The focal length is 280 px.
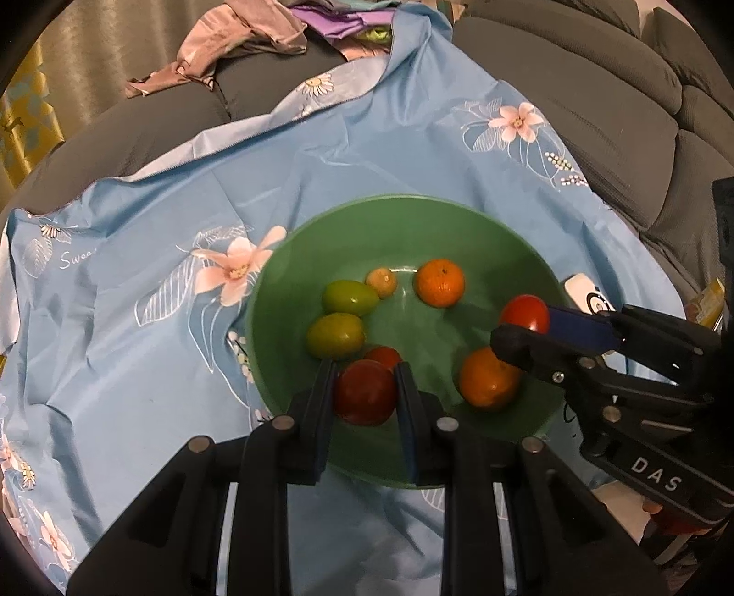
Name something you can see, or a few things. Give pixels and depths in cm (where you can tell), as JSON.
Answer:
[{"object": "small pale orange fruit", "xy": [381, 281], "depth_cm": 23.8}, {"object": "dark red tomato", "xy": [364, 392], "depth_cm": 10.1}, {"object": "green bowl", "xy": [458, 206], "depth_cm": 21.3}, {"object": "blue floral cloth", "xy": [160, 220], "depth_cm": 33.1}, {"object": "grey sofa", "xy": [573, 92]}]

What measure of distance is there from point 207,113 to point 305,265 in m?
0.44

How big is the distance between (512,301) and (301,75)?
0.57m

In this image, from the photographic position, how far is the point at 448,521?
0.05 meters

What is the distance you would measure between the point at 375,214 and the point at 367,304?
73 millimetres

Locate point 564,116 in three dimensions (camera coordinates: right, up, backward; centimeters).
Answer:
(41.9, 39.2, -39.3)

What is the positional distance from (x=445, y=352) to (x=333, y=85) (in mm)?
495

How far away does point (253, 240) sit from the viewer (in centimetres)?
28.5

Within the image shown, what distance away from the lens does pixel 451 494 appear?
0.05m

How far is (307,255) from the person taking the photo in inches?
8.13

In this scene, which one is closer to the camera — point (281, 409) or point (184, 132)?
point (281, 409)

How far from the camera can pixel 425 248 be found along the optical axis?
24.4 centimetres

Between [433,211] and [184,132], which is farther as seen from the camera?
[184,132]

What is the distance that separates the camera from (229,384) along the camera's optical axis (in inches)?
8.10

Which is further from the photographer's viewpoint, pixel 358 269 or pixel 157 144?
pixel 157 144

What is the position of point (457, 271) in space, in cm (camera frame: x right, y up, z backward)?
(7.4, 2.4, -22.7)

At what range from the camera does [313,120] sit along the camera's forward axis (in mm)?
441

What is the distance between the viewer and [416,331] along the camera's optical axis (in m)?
0.23
